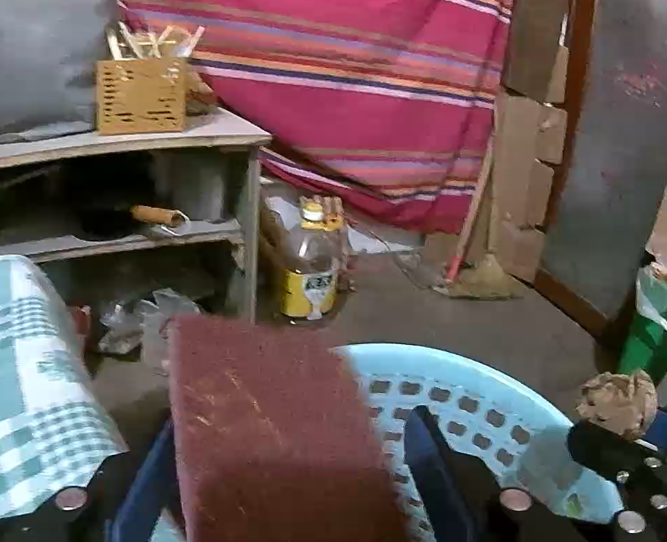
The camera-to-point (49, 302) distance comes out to 32.5 cm.
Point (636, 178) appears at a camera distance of 116.8 cm.
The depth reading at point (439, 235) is 158.5 cm.
